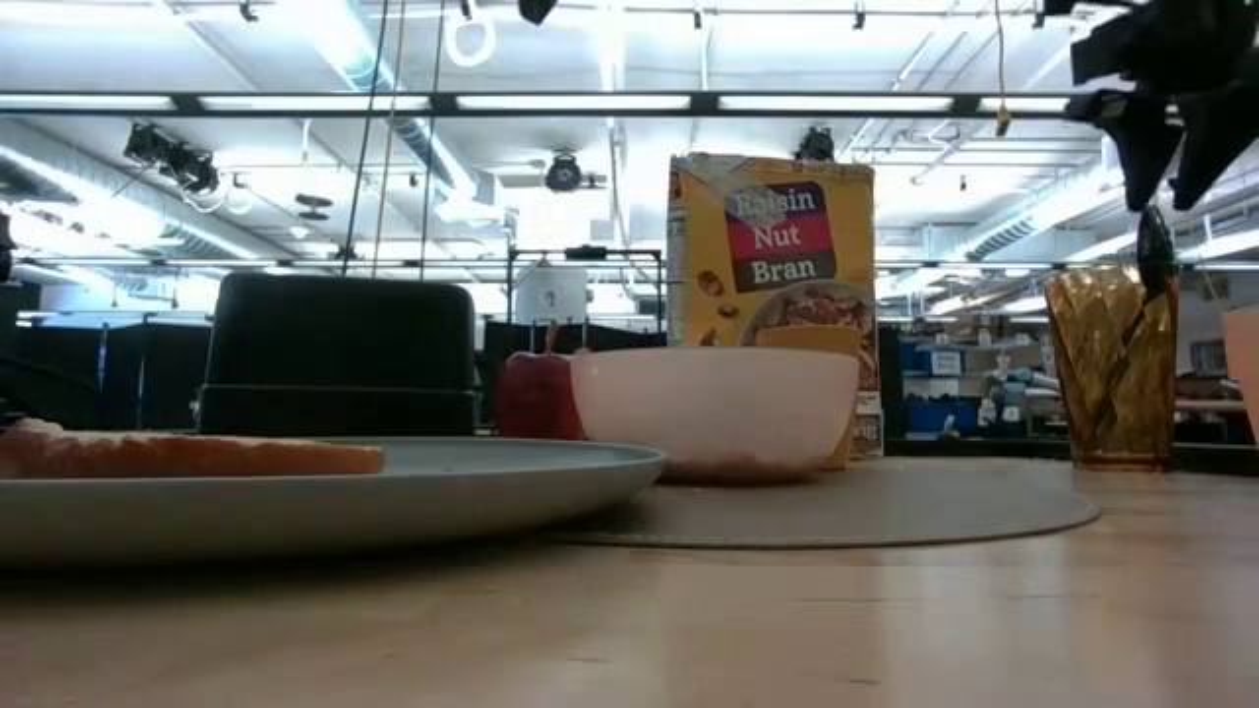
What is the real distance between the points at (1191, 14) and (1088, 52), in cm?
5.5
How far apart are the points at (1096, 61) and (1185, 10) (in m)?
0.05
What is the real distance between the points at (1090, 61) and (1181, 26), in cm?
5.0
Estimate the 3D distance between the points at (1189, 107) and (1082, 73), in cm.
6.9
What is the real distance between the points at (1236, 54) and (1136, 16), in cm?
6.1
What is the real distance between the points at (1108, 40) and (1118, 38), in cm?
0.7
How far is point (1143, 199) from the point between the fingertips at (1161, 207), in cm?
2.0
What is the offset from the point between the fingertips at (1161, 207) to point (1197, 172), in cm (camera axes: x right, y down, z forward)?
-0.3, -1.7, -3.3
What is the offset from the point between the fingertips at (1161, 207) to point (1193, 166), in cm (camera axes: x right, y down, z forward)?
-0.6, -2.1, -3.4
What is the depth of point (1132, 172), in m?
0.49
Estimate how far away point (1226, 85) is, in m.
0.42
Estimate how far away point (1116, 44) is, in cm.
43.0
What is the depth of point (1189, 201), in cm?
45.2
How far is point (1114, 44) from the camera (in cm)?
43.2
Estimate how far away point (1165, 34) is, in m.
0.41
